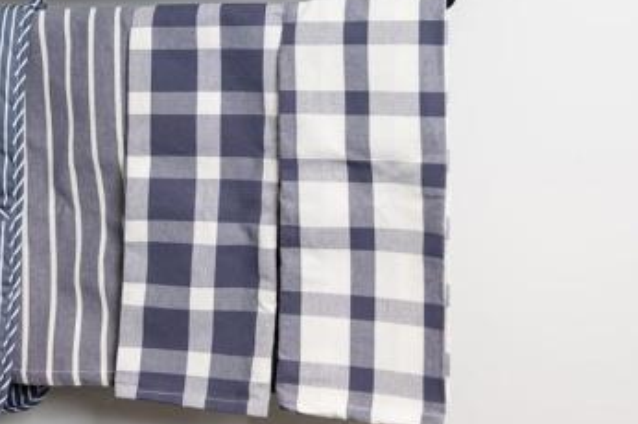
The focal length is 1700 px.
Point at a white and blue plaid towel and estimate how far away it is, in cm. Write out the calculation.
Pixel: (362, 211)
Endpoints: (362, 0), (362, 421)
Span in the image = 421 - 0 = 421 px
True span ≈ 35.4 cm
Depth = focal length · true span / span in the image = 1700 · 35.4 / 421 = 142.9 cm
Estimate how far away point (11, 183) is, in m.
1.560
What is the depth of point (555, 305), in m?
1.481
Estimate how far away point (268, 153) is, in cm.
146.5
